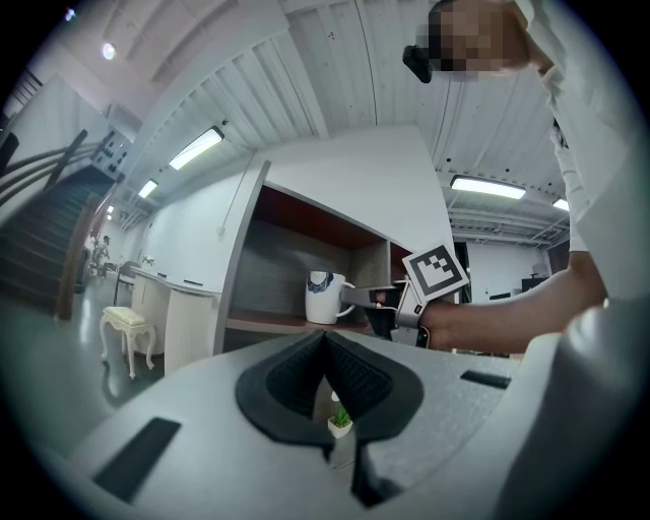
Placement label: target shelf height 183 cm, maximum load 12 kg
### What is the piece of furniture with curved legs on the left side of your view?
It is a cream-coloured stool with a cushioned seat.

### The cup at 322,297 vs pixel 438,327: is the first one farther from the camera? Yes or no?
yes

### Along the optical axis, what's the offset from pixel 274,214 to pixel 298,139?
Relative to pixel 274,214, pixel 298,139 is further back by 122.7 cm.

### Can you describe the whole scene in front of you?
I see a large indoor room with white walls, a white ribbed ceiling and bright rectangular lights. A person in a white top is reaching from the right with a device bearing a black-and-white square marker, next to an open cabinet with a reddish-brown interior. On the left there are a cream stool, white furniture and a staircase.

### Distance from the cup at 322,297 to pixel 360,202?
A straight line from pixel 360,202 to the cup at 322,297 would be 96.0 cm long.

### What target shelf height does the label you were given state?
183 cm

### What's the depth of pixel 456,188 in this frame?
The depth of pixel 456,188 is 141.6 cm.

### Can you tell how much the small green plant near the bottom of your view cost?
No, I can't tell the plant's price from the photo.

